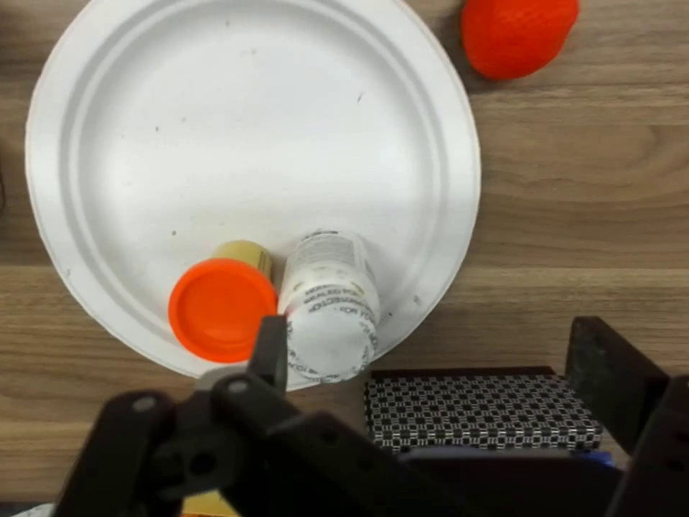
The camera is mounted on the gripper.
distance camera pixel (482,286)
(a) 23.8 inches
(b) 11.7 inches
b
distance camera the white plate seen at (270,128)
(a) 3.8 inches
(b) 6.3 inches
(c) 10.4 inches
c
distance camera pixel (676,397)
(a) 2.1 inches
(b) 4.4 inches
b
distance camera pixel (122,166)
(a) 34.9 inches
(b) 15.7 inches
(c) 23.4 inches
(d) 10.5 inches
d
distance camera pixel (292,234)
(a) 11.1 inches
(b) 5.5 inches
a
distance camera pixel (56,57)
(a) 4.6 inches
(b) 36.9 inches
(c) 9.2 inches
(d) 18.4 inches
c
